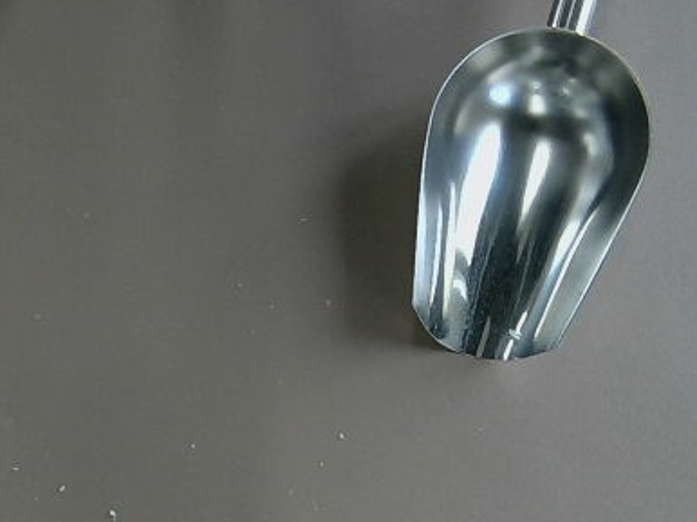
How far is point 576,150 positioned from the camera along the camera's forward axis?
378mm

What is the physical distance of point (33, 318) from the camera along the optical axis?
39.9 cm

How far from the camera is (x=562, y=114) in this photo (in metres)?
0.38

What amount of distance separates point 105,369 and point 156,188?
0.297 ft

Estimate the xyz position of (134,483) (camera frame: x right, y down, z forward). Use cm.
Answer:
(-10.0, 10.4, 38.6)

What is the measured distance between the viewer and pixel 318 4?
1.383 feet

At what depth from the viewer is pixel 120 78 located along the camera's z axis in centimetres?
41.8

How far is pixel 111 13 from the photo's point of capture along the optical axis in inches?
16.66

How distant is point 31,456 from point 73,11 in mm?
219

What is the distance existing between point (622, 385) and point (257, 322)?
17.4cm

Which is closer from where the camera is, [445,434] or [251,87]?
[445,434]

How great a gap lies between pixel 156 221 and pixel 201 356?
0.07 m

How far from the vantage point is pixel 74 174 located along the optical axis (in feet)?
1.35

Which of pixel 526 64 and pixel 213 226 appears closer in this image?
pixel 526 64

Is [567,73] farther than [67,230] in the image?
No

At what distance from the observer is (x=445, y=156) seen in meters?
0.38

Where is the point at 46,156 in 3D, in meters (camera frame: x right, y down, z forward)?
(-0.148, -0.051, 0.412)

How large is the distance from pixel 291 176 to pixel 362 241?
0.154 feet

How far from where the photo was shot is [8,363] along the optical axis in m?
0.40

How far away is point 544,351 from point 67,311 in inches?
8.85

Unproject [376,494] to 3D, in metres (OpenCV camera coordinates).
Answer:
(0.013, 0.108, 0.383)
